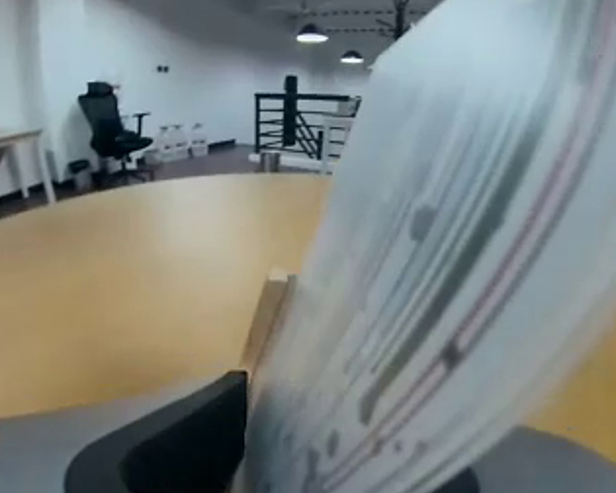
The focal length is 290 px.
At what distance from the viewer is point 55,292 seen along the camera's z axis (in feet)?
0.638

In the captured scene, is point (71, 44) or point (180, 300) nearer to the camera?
point (180, 300)

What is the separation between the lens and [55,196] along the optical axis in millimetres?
2556

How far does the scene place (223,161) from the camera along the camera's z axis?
449.8 cm

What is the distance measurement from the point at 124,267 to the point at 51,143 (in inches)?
144.38

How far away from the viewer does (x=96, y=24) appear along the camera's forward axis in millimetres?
2594

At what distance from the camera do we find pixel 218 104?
4976 mm

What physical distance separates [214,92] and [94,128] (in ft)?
9.013

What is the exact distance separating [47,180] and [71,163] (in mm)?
828

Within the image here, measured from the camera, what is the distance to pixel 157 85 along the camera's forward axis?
3.773 m

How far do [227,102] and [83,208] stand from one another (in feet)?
18.601

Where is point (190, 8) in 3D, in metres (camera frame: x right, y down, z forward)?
(-1.842, -3.870, 3.747)

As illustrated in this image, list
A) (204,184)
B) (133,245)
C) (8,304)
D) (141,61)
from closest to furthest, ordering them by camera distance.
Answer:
(8,304) → (133,245) → (204,184) → (141,61)

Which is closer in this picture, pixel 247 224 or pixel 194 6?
pixel 247 224

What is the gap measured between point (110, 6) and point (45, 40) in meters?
1.149

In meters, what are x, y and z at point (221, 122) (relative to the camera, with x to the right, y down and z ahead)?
(-1.616, -2.368, 5.192)

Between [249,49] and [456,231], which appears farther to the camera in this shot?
[249,49]

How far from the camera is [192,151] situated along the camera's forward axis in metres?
4.660

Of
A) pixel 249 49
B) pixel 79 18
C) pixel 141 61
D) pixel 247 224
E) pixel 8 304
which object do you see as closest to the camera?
pixel 8 304

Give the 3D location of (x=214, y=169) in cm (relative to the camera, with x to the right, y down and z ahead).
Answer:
(-134.7, -111.5, 403.6)

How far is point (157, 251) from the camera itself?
0.269m

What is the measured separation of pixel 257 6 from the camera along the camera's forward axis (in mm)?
4943

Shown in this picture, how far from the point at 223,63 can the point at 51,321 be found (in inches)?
232.99
